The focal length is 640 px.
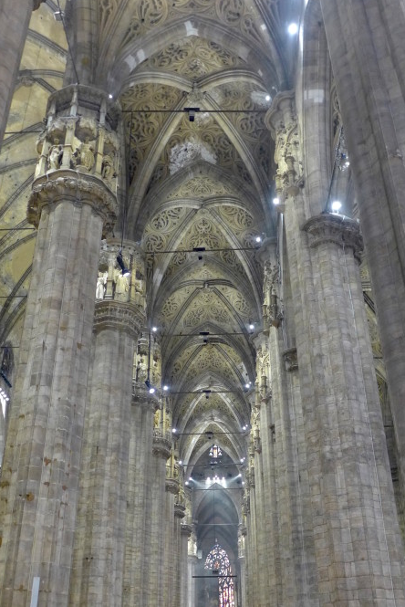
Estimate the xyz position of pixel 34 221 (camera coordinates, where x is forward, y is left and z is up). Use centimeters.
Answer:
(1430, 374, 181)

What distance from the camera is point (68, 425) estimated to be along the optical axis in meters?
11.2

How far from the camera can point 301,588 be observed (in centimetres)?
1549

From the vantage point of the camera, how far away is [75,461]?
1119cm

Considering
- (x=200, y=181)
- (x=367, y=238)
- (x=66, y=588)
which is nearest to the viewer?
(x=367, y=238)

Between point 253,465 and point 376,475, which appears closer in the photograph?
point 376,475

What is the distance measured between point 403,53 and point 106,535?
1256 centimetres

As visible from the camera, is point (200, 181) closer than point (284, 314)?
No

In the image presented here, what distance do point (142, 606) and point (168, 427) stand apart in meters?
10.5

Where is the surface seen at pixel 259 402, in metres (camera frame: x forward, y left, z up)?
(25.10, -2.27, -3.92)

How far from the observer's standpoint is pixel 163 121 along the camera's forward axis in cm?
2204

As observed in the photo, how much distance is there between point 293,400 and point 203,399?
936 inches

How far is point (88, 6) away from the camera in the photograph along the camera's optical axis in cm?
1745

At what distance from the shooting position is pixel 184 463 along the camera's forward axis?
142 ft

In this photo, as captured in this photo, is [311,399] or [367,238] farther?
[311,399]

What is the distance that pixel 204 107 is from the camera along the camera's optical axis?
21936 millimetres

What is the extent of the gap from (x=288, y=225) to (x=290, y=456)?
253 inches

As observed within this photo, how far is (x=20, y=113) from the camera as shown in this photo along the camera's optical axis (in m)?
21.9

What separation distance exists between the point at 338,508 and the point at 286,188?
7.62 m

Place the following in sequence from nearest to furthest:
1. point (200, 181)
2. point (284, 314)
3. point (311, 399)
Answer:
point (311, 399), point (284, 314), point (200, 181)

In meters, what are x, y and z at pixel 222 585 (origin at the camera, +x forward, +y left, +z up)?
(48.63, -1.54, -22.09)

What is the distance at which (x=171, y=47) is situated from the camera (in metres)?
20.0

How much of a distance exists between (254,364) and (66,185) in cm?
2037
